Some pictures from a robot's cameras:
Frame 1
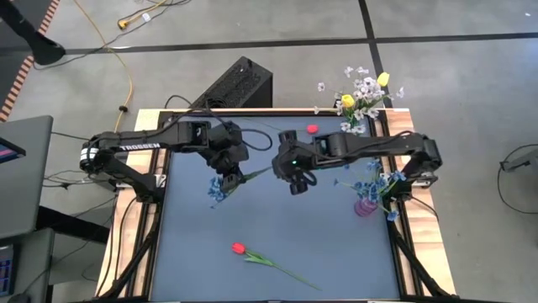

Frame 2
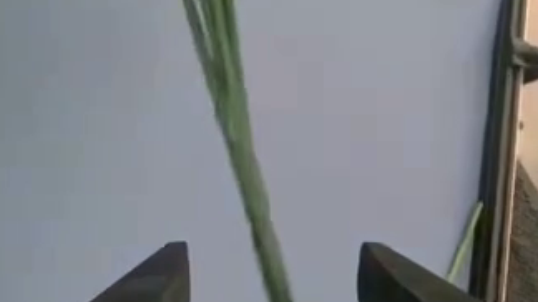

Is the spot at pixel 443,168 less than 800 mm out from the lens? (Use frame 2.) Yep.
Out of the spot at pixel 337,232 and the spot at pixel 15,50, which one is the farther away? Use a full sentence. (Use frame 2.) Of the spot at pixel 337,232 and the spot at pixel 15,50, the one with the larger depth is the spot at pixel 337,232.
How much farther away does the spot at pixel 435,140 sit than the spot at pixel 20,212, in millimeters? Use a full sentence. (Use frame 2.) Behind the spot at pixel 20,212, at a greater camera distance, sits the spot at pixel 435,140, by 187 mm.
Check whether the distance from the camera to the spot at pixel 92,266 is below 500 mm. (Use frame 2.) Yep.
